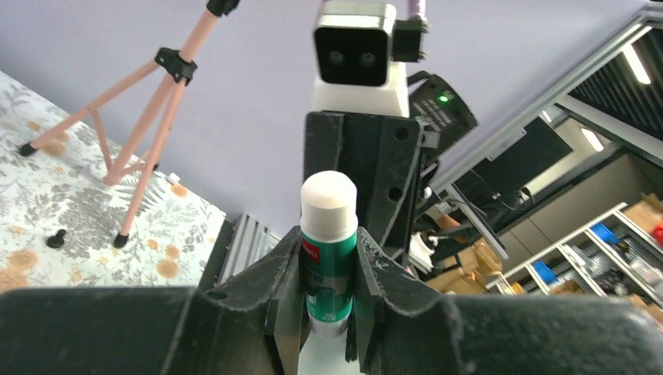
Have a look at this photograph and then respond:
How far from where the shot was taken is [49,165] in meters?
0.582

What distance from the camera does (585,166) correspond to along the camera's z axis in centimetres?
397.9

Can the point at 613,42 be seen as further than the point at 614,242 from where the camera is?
No

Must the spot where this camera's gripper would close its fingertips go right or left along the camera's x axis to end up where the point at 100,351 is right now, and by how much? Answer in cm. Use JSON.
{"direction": "left", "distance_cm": 1.9}

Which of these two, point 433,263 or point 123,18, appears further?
point 433,263

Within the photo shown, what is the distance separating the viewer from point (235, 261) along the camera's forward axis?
29.49 inches

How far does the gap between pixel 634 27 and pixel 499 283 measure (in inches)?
150.01

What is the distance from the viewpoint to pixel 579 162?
404.1 centimetres

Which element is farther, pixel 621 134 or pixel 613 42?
pixel 621 134

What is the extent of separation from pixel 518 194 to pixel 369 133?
2.782 ft

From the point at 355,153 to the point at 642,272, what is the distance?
408.6 centimetres

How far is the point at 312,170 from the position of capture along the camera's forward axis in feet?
0.617

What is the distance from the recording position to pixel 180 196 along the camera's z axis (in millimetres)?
760

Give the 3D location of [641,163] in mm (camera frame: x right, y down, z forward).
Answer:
(3406, -303, 3674)

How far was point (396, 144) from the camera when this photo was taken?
0.599 ft

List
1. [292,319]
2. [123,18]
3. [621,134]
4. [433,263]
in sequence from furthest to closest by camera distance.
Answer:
[621,134] > [433,263] > [123,18] > [292,319]

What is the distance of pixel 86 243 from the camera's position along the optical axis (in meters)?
0.539

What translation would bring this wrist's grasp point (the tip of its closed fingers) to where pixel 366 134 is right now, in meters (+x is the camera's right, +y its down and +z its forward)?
(0.021, -0.050, 0.039)

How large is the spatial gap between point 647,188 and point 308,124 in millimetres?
4788

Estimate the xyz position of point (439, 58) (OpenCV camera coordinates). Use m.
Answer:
(0.222, -0.275, 0.695)

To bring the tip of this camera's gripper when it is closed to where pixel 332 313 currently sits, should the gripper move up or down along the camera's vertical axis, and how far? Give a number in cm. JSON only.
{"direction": "down", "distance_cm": 2.9}

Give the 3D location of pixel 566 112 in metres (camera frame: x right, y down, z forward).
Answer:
(3.082, -1.043, 4.395)

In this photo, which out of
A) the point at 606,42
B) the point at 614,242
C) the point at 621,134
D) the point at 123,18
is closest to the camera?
the point at 123,18

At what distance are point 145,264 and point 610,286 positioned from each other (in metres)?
4.126

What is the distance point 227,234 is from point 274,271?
2.461ft

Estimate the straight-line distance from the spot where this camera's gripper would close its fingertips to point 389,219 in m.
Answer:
0.041

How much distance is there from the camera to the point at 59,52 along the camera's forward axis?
2.174 feet
